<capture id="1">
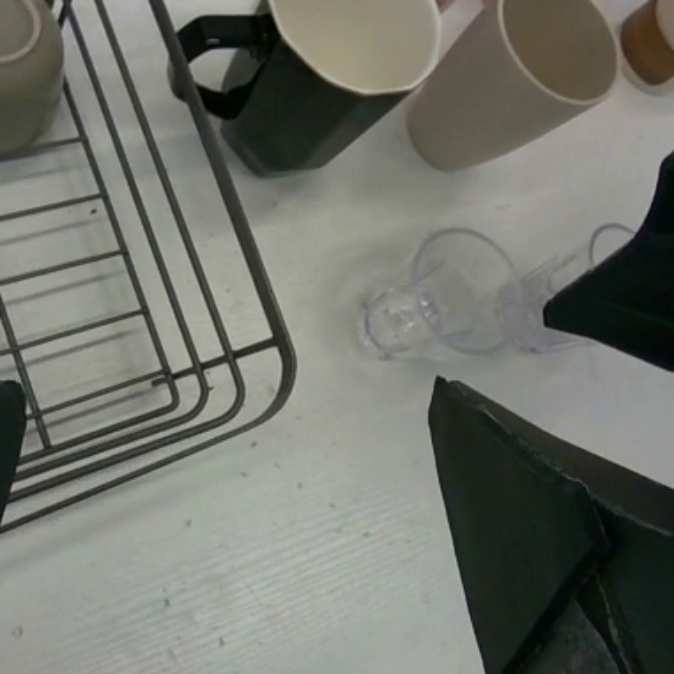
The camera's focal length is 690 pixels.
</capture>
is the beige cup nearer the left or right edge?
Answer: right
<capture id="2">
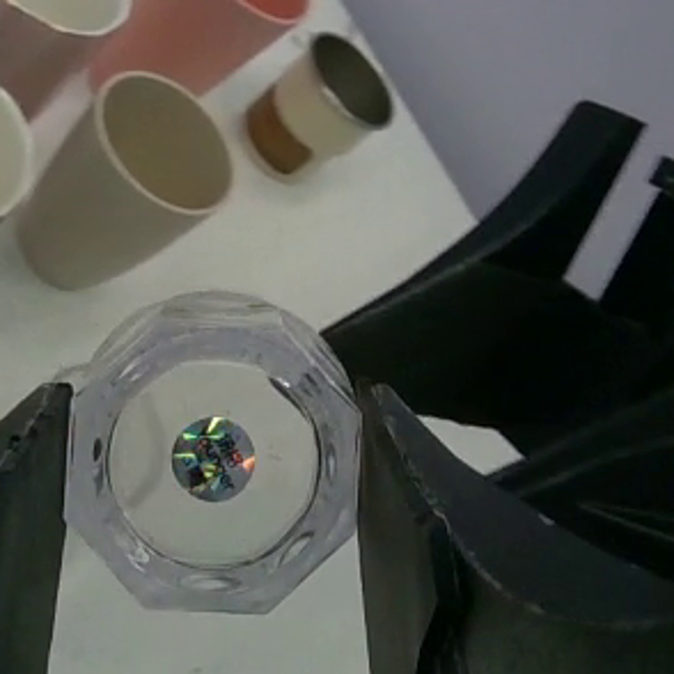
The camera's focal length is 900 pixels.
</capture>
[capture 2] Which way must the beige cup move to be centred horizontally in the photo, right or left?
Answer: right
